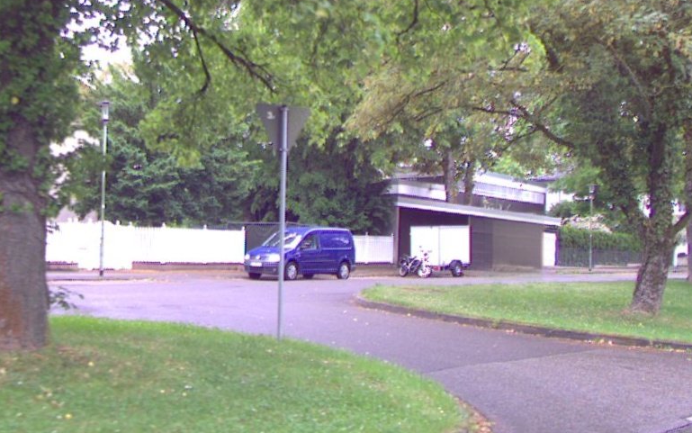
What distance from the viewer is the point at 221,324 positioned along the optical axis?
12493 mm

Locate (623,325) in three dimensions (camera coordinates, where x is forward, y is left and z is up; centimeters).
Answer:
(1672, -465, -184)

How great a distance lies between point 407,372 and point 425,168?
50.6m

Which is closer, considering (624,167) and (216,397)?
(216,397)

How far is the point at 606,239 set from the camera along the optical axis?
66114 millimetres

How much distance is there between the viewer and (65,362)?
802 cm

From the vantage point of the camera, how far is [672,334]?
633 inches

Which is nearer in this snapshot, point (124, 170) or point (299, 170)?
point (124, 170)

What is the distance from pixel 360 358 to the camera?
415 inches

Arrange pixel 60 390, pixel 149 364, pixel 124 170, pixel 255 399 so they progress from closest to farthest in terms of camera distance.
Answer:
pixel 60 390
pixel 255 399
pixel 149 364
pixel 124 170

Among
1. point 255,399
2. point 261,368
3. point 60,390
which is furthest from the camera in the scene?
point 261,368

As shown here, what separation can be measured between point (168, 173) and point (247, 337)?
67.3ft

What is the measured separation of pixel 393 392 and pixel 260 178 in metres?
32.5

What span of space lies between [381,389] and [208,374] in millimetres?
1700

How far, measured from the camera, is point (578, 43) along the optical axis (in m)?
19.8

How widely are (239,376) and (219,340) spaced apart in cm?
218

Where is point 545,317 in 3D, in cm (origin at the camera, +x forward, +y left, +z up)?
(1719, -350, -178)

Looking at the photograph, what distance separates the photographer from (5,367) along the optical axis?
7432mm

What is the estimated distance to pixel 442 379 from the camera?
1071 cm

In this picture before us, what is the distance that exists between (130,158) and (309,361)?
2219 cm

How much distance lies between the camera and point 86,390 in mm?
7182

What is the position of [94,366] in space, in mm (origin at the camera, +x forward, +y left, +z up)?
(7836, 2266, -1312)

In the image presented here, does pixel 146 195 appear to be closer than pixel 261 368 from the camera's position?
No
